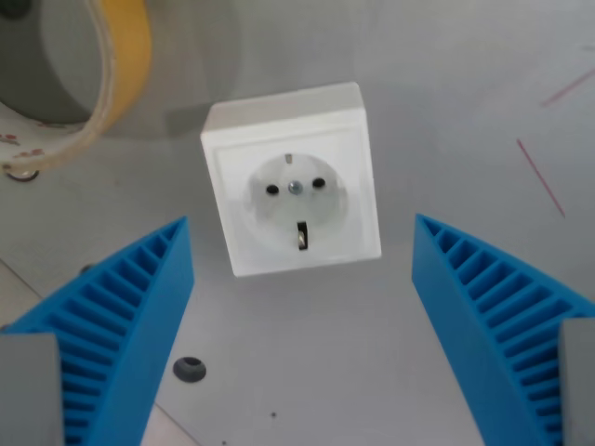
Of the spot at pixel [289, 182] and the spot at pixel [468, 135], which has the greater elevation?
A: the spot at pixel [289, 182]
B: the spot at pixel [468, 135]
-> A: the spot at pixel [289, 182]
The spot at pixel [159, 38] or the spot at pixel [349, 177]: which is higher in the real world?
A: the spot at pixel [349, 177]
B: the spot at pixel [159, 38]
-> A: the spot at pixel [349, 177]
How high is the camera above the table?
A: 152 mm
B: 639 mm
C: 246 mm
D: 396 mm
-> C: 246 mm
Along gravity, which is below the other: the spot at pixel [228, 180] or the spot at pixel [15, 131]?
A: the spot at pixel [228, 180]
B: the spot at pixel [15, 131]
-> B: the spot at pixel [15, 131]
